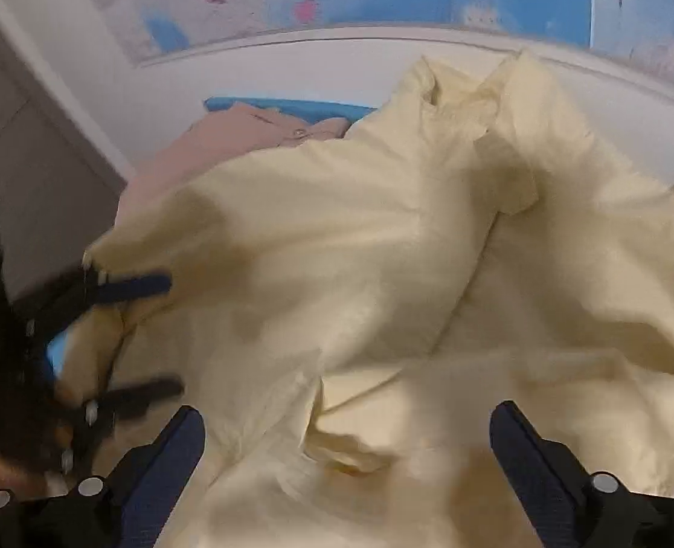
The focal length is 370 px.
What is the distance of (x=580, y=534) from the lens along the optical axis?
0.05 meters

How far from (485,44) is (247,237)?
0.28 m

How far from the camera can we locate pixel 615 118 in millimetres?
244

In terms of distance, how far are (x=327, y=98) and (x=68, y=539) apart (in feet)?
1.66

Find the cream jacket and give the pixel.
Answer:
[374,278]

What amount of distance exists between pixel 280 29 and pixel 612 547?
1.689ft

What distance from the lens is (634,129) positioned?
236 millimetres

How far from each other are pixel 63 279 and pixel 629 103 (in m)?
0.42

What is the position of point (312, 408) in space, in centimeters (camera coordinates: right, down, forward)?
(-1.1, 6.0, 16.1)

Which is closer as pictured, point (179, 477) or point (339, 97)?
point (179, 477)

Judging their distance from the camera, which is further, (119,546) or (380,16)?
(380,16)

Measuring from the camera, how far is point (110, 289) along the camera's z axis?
0.497ft

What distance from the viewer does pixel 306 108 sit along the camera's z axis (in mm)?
442

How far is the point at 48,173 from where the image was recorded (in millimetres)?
975

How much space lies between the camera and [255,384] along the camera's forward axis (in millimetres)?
177

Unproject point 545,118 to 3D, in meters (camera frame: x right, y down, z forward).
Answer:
(0.150, -0.118, 0.225)

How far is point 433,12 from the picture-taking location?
11.05 inches

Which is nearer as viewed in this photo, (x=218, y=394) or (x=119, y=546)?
(x=119, y=546)
